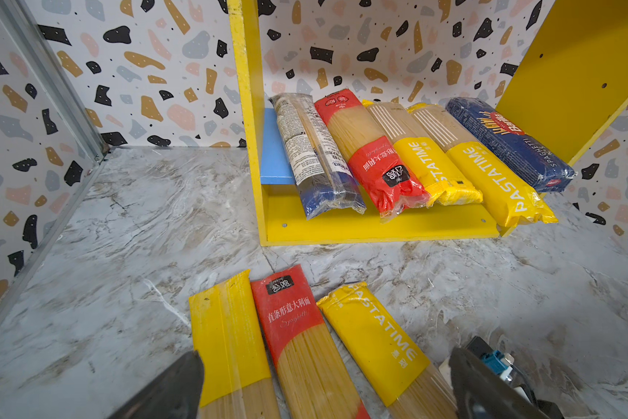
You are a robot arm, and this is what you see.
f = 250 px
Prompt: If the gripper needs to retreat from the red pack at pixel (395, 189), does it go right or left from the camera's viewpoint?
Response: left

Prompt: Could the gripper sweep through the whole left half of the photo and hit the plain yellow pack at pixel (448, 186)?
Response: no

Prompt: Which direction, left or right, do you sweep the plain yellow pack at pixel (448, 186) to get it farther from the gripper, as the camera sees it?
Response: right

